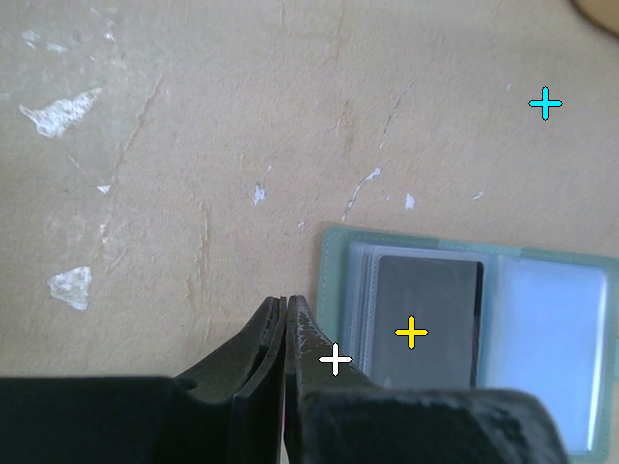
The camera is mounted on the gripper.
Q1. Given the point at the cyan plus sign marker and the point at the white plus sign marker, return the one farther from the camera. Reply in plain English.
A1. As for the point at the cyan plus sign marker and the point at the white plus sign marker, the farther away is the point at the cyan plus sign marker.

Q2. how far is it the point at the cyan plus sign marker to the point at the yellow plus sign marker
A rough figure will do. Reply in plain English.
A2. From the point at the cyan plus sign marker to the point at the yellow plus sign marker it is 14 cm.

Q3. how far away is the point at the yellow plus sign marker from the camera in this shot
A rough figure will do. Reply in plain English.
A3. The point at the yellow plus sign marker is at a depth of 18 cm.

